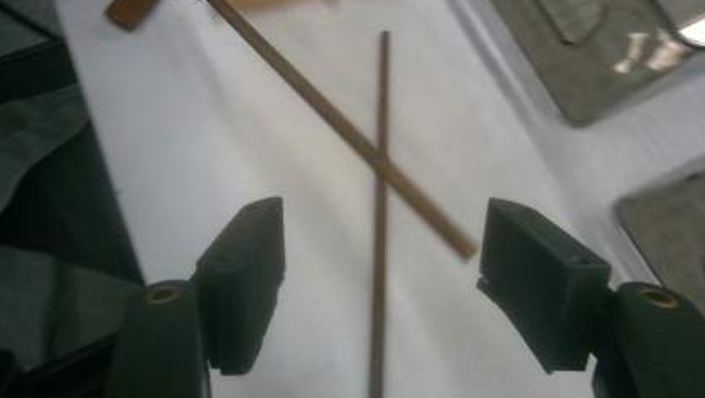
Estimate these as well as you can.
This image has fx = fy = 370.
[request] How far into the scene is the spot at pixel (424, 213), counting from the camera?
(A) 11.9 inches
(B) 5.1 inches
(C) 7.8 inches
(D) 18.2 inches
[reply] (C) 7.8 inches
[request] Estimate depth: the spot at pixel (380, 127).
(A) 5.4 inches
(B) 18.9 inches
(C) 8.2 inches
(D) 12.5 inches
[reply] (C) 8.2 inches
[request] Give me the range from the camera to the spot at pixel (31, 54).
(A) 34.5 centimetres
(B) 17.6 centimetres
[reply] (A) 34.5 centimetres
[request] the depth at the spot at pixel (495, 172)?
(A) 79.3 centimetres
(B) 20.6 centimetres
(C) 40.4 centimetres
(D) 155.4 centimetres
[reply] (B) 20.6 centimetres
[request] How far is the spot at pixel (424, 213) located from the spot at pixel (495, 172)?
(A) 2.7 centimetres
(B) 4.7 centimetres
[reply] (B) 4.7 centimetres
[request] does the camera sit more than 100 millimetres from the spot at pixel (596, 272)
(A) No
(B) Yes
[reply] (A) No
